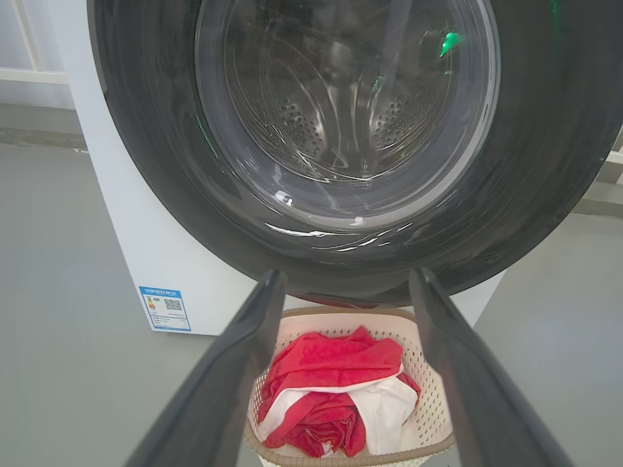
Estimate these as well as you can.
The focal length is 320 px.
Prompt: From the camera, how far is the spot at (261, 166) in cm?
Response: 42.9 cm

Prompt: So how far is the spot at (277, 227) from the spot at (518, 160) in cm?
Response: 29.4 cm

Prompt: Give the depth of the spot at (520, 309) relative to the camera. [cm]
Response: 72.2 cm

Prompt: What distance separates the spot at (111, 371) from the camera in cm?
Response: 57.8 cm

